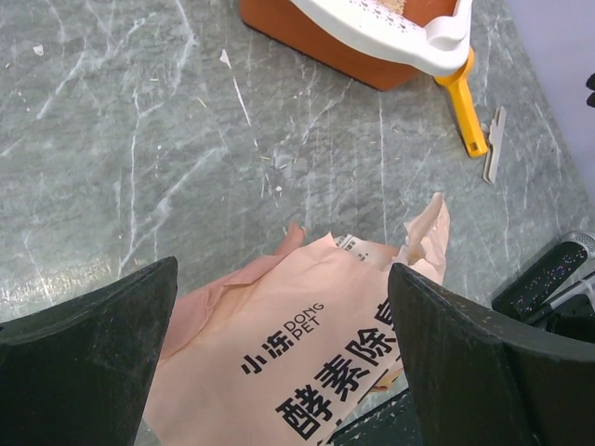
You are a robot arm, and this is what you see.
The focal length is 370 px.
Camera distance of the spot at pixel [492, 414]? No need to be exact.

7 cm.

How far from the camera would you say the spot at pixel [572, 32] is? No need to be exact.

65 cm.

What's the z-distance of the spot at pixel [357, 198] from the camera? No need to be exact.

44 cm.

What's the depth to the spot at pixel [294, 98]? No need to be exact.

44 cm.

Need depth of the spot at pixel [260, 71] from the camera. No need to be exact.

43 cm.

Camera-to-spot at pixel [329, 182] range? No need to be exact.

43 cm.

